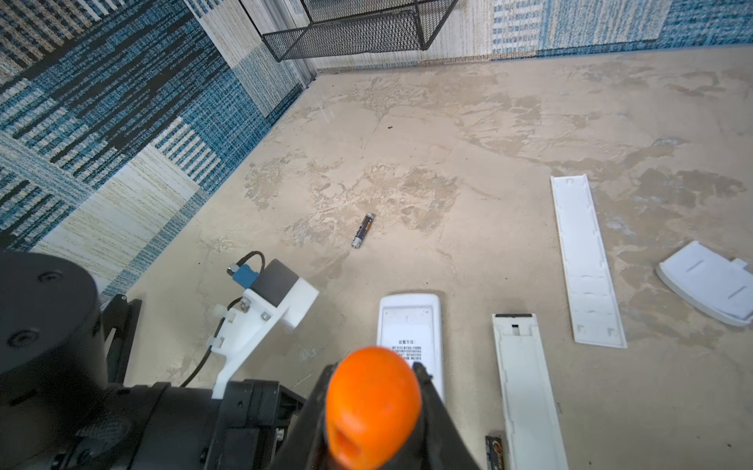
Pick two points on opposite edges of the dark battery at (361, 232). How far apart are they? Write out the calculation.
Physical size ≈ 4.5 cm
Edges: (354, 248), (371, 213)
Apparent size = sqrt((371 - 354)^2 + (248 - 213)^2) = 39 px
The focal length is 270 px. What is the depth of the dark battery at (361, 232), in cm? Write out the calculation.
Distance from the camera = focal length * physical size / apparent size = 270 * 4.5 / 39 = 31.2 cm
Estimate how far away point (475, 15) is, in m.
0.41
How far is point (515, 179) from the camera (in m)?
0.28
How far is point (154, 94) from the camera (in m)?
0.46
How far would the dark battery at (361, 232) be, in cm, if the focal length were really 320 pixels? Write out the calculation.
Distance from the camera = focal length * physical size / apparent size = 320 * 4.5 / 39 = 36.9 cm
